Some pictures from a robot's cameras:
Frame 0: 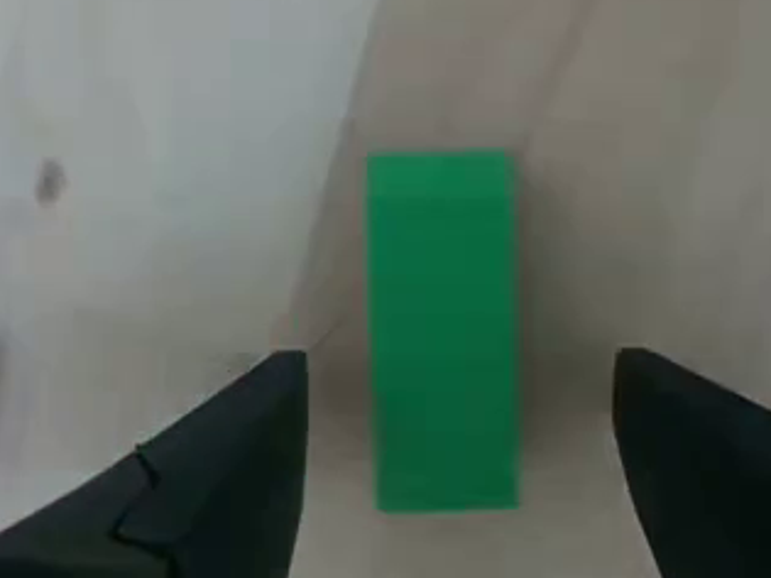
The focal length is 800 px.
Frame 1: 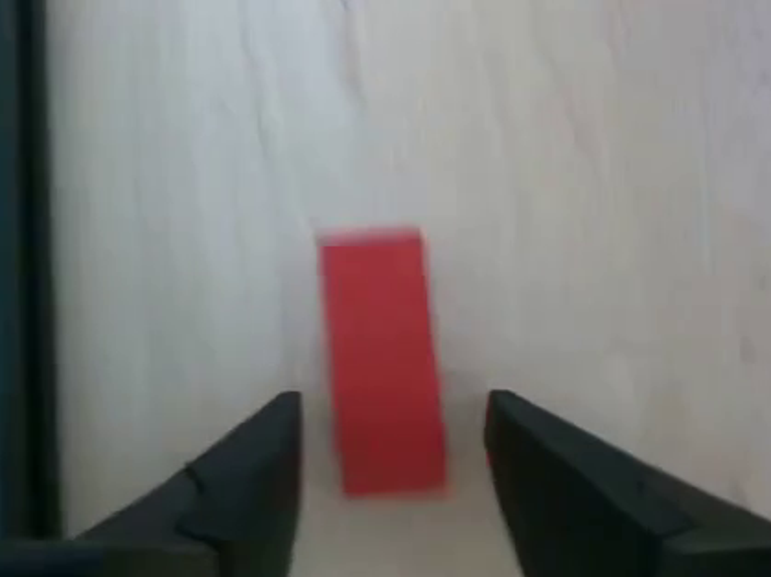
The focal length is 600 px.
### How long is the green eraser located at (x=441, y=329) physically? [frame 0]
Roughly 2 in.

